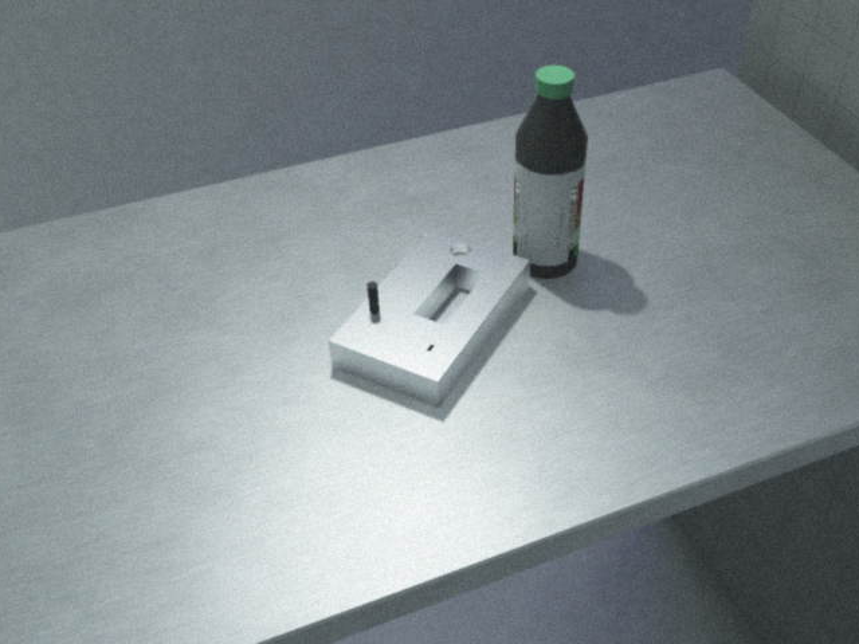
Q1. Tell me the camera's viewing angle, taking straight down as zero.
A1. 48°.

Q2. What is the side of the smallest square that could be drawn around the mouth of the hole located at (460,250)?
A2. 1.8 centimeters.

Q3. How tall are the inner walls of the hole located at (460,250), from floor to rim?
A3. 0.9 centimeters.

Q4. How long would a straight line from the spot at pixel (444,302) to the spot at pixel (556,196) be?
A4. 13.0 centimeters.

